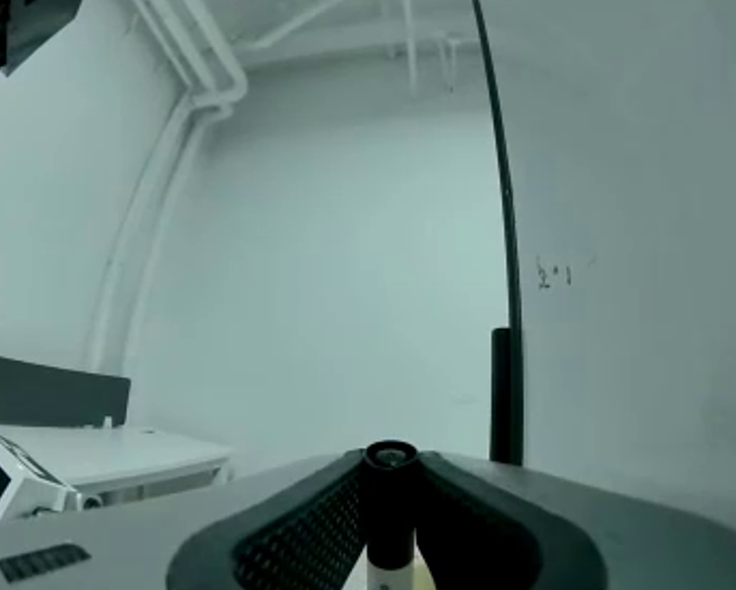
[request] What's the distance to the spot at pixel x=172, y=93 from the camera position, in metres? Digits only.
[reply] 1.791
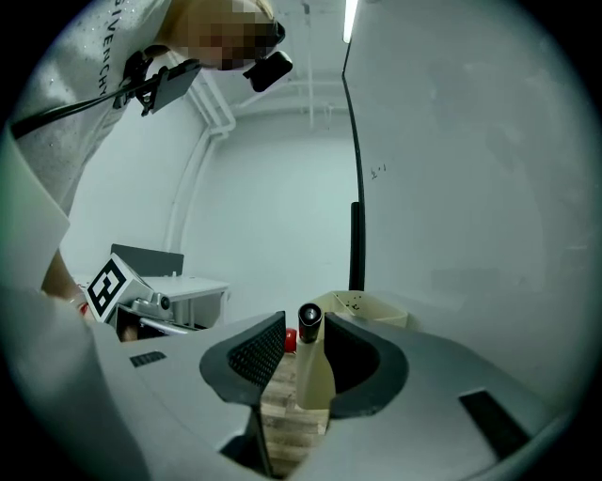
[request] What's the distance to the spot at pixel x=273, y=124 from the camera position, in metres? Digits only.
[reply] 1.917
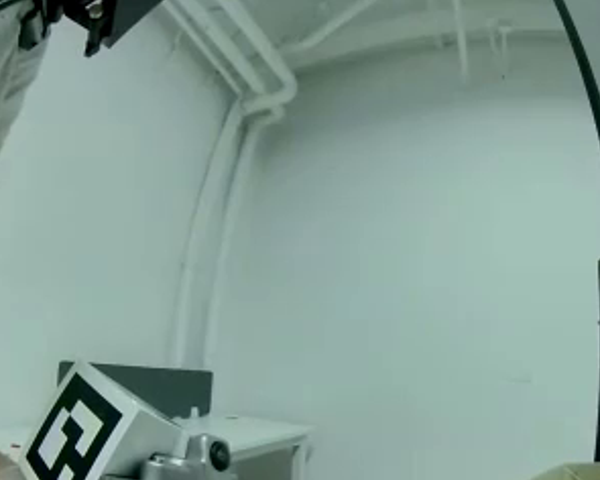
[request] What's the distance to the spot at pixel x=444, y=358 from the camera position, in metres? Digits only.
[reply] 1.314
